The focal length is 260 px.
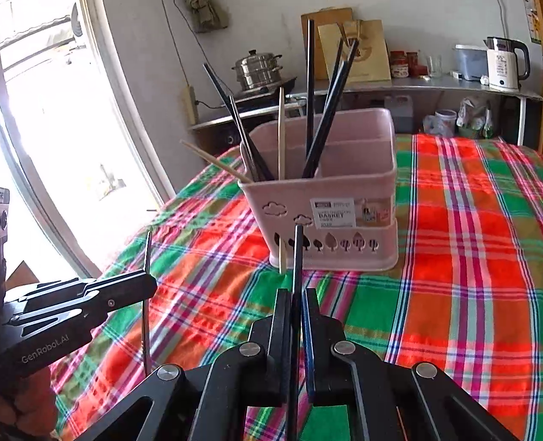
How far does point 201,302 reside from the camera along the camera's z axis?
0.941 feet

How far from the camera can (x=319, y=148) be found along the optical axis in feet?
0.683

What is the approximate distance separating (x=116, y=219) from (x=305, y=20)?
2540 millimetres

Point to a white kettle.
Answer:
(504, 64)

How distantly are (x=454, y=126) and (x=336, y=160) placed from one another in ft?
4.341

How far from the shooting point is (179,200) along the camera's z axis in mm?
529

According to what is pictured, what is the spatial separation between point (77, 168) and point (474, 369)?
4020 millimetres

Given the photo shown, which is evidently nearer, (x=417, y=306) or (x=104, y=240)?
(x=417, y=306)

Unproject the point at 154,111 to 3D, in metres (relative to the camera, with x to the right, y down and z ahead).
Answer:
(-0.644, -0.591, 1.236)

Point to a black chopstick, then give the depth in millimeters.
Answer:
[297,260], 142 millimeters

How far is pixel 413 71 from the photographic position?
1054mm

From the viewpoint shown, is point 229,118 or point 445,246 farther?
point 229,118

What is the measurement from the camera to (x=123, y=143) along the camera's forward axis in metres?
1.287

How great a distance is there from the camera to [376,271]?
0.250 metres

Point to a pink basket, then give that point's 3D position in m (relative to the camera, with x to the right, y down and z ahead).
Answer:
(338, 217), at (0.060, -0.003, 0.233)

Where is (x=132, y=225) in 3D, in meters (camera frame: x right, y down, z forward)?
(-1.308, 0.032, 2.218)

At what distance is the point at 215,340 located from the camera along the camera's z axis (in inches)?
9.45

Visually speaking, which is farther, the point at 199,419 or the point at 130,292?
the point at 130,292

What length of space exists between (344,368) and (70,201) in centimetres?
382.7

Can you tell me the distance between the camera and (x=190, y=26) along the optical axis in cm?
127.2
